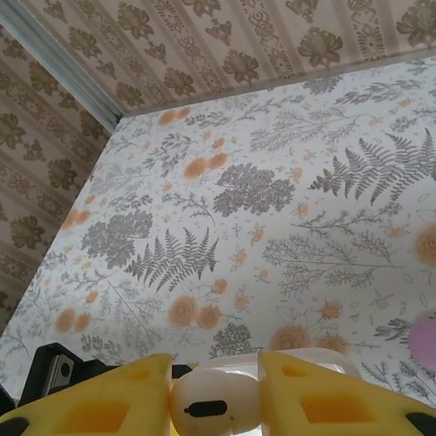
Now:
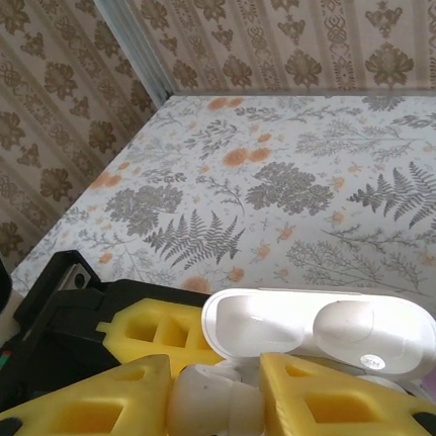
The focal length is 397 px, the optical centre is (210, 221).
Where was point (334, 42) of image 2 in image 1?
[263, 36]
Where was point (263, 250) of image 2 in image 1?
[240, 256]
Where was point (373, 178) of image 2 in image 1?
[329, 162]
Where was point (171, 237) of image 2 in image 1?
[150, 261]
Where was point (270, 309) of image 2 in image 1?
moved
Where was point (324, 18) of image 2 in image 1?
[247, 16]
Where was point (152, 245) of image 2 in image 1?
[133, 274]
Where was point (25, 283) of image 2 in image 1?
[19, 339]
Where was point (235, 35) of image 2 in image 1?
[167, 48]
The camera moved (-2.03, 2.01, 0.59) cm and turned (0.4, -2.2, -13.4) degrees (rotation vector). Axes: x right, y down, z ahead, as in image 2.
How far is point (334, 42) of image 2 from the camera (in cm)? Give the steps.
In image 1: (263, 36)
Lens distortion: small
With the camera's turn undone = (263, 36) rotated by (-0.4, 2.2, 13.4) degrees = (320, 57)
Disparity in y = 57 - 42 = 15 px
Pixels from centre = 57 - 221 = -164 px
Depth = (focal length * move down - pixels from centre * move ahead) / disparity = (397 * 2.01 - (-164) * 0.59) / 15 = (797.97 - (-96.76)) / 15 = 894.73 / 15 = 59.6 cm
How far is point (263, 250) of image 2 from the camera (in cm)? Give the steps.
In image 1: (240, 256)
Lens distortion: small
With the camera's turn undone = (240, 256) rotated by (-0.4, 2.2, 13.4) degrees = (246, 267)
Disparity in x = 246 - 263 = -17 px
Pixels from centre = 246 - 210 = 36 px
Depth = (focal length * move right - pixels from centre * move ahead) / disparity = (397 * (-2.03) - 36 * 0.59) / (-17) = (-805.91 - 21.24) / (-17) = -827.15 / (-17) = 48.7 cm
